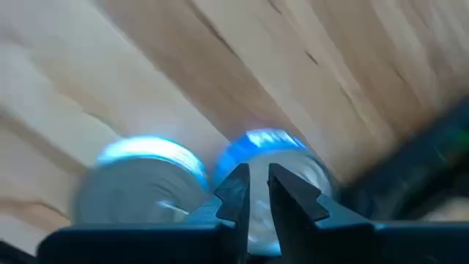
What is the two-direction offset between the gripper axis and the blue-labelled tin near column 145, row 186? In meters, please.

0.069 left, 0.027 down

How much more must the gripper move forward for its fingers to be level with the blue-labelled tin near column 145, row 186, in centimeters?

3.0

